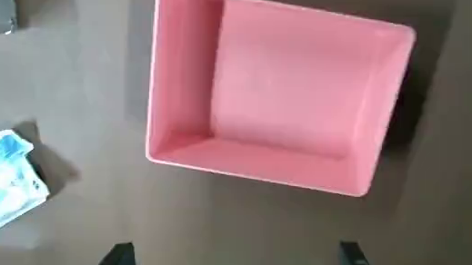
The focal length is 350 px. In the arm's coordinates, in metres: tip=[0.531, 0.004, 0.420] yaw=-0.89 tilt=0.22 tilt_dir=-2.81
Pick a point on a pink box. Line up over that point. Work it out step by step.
Pink box: pixel (269, 91)
Going straight down, the gripper lands at: (275, 72)
Offset right in the picture ≈ -0.009 m
Offset up in the picture ≈ -0.030 m
Picture right, in the arm's axes = (cos(yaw), sin(yaw)) = (cos(-0.89), sin(-0.89)) = (0.629, -0.777)
Picture up, in the arm's axes = (-sin(yaw), cos(yaw)) = (0.777, 0.629)
Move = offset right × picture right + offset up × picture up = -0.009 × (0.629, -0.777) + (-0.030) × (0.777, 0.629) = (-0.029, -0.012) m
Goal = tip + move = (0.531, 0.004) + (-0.029, -0.012) = (0.502, -0.008) m
Distance to move = √((-0.029)² + (-0.012)²) = 0.031 m
Lined up already (within 0.02 m)? 0.031 ≥ 0.02, so no
